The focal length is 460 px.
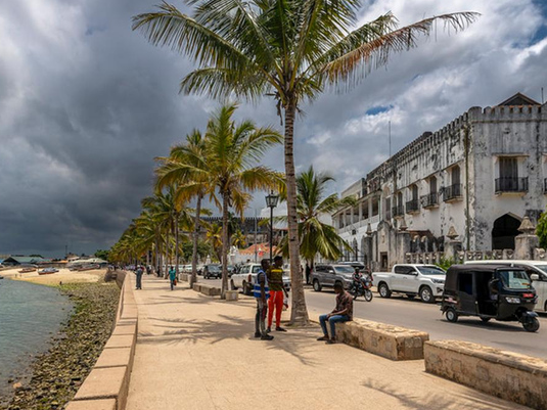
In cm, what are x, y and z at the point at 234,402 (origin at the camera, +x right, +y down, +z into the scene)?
(-45, 225, 528)

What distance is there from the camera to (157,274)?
55455 mm

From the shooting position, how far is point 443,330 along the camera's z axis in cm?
1208

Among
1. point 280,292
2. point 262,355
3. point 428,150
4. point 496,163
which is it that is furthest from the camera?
point 428,150

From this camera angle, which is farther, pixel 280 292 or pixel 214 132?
pixel 214 132

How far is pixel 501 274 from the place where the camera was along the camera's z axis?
12.8 meters

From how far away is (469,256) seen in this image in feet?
86.8

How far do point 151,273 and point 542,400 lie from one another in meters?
69.6

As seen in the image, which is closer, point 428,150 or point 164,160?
point 164,160

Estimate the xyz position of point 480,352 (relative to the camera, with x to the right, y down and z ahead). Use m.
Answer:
(2.53, 1.81, 5.95)

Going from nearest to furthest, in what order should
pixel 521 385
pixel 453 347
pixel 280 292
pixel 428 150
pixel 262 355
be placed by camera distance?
pixel 521 385 → pixel 453 347 → pixel 262 355 → pixel 280 292 → pixel 428 150

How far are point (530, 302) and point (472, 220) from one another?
17.6 m

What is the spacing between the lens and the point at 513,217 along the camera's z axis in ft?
96.8

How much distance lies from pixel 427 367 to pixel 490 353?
106cm

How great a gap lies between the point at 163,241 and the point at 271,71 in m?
47.6

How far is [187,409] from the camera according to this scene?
5.03 metres

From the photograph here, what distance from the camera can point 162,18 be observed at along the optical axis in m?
11.4

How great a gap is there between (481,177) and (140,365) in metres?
26.5

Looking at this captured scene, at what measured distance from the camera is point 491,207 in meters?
29.0

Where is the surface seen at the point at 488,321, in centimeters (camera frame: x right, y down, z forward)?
(612, 334, 1386)

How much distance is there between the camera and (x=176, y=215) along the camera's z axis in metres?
38.7

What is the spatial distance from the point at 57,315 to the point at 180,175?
1234 cm

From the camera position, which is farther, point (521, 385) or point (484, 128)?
point (484, 128)
